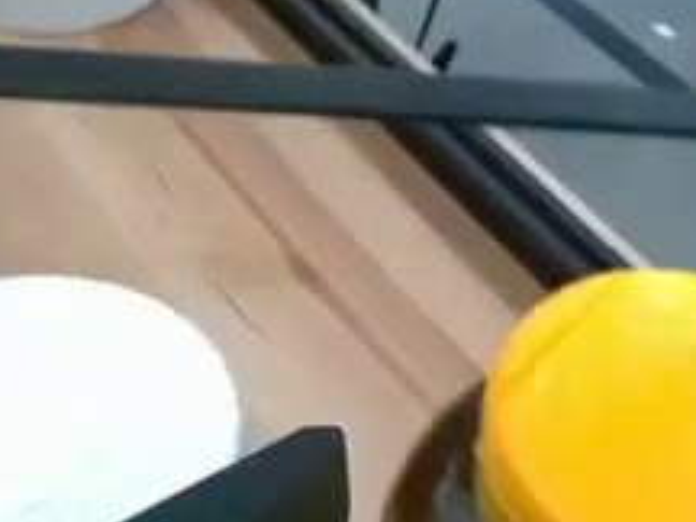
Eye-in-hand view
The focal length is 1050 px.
pixel (x=207, y=243) distance to camera: 0.386 m
pixel (x=269, y=37) distance to camera: 0.470 m
pixel (x=391, y=172) distance to camera: 0.411 m
pixel (x=62, y=233) distance to camera: 0.392 m
pixel (x=687, y=191) distance to camera: 1.575 m
pixel (x=146, y=381) distance to camera: 0.128 m
